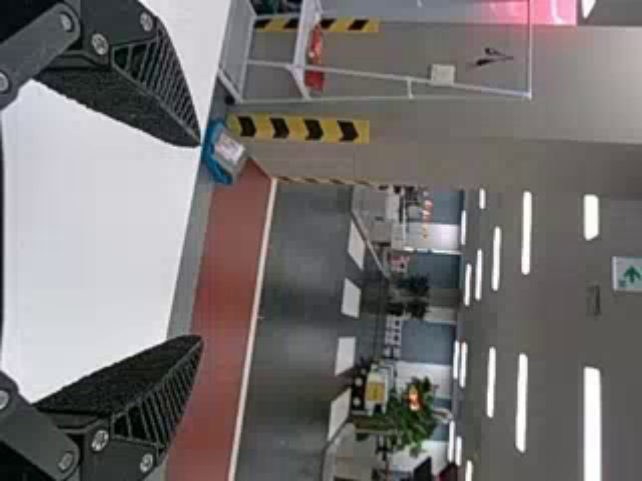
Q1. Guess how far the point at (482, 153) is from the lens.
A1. Close to 230 cm.

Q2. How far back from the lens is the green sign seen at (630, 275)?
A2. I'd estimate 267 cm.

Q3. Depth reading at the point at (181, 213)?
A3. Close to 58 cm.

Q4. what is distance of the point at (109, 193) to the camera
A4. It's 46 cm away.

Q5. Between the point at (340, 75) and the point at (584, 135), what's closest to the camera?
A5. The point at (584, 135) is closer to the camera.

